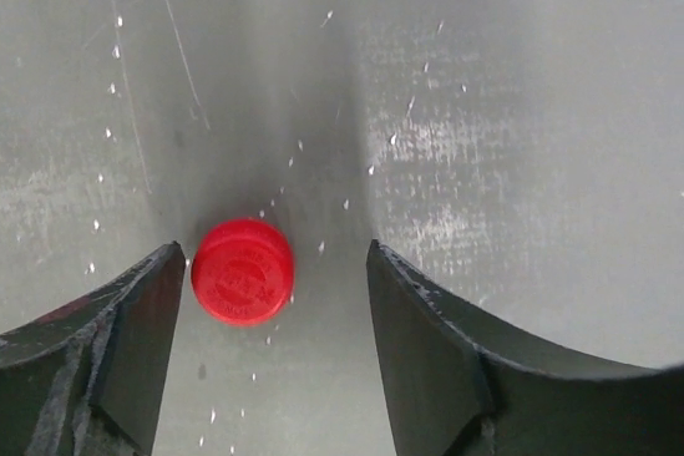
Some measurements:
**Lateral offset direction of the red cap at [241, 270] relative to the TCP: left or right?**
left

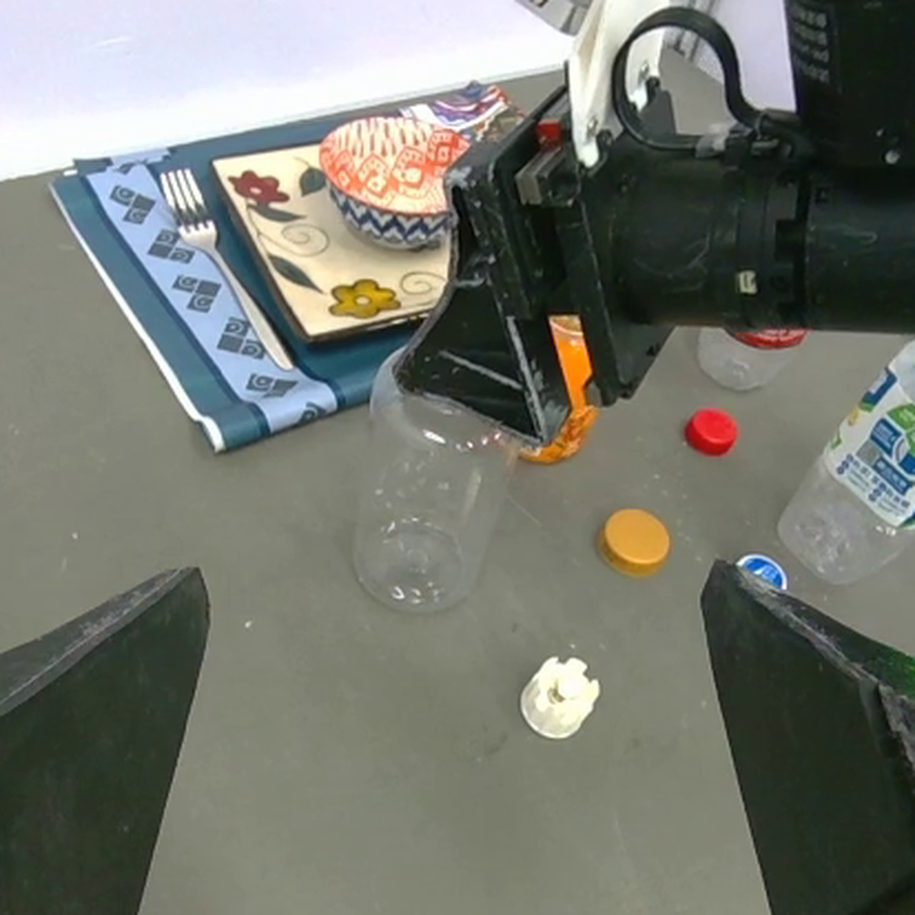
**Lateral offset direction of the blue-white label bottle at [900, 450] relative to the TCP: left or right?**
right

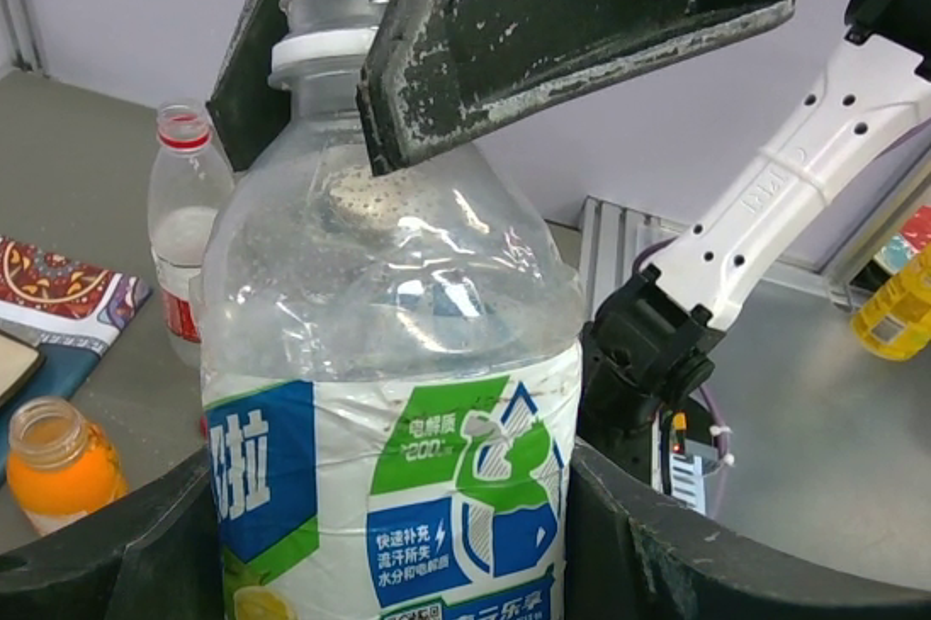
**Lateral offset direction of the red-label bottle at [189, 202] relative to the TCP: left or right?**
left

